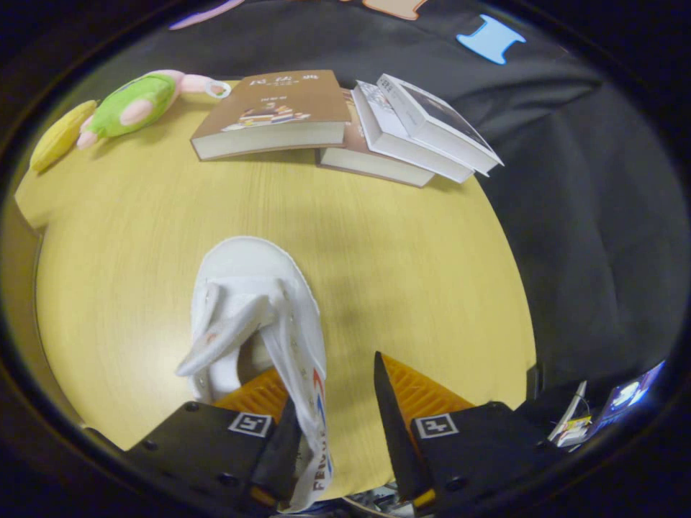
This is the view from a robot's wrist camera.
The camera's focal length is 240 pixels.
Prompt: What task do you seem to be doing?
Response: Handling a white shoe

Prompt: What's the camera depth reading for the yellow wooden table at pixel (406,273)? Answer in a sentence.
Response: I'd estimate 25.5 centimeters.

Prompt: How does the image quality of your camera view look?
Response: Brightly lit, with fisheye distortion and dark corners

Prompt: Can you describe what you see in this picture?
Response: Two gripper fingers are at a white shoe on a yellowish wooden table, with several books and a green and pink plush toy near the far edge.

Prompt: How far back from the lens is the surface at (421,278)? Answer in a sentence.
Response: The camera is 25.9 centimeters from the surface at (421,278).

